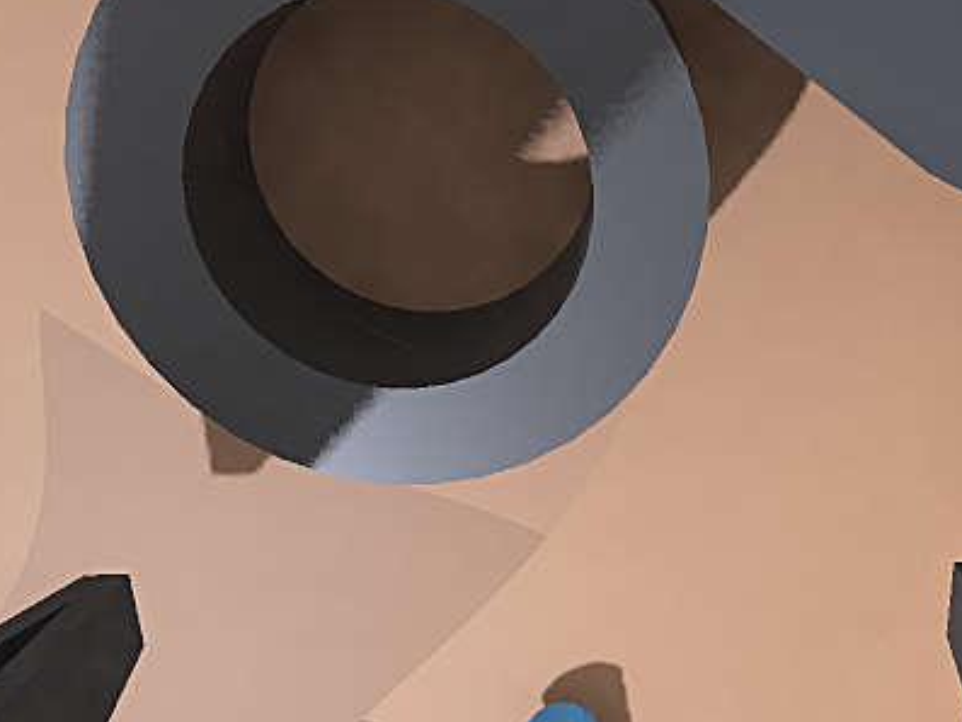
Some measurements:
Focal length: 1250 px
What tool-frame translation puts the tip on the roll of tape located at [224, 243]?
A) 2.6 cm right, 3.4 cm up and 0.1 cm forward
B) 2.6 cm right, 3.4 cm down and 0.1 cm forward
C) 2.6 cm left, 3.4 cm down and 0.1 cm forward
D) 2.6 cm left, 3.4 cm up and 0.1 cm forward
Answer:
D) 2.6 cm left, 3.4 cm up and 0.1 cm forward
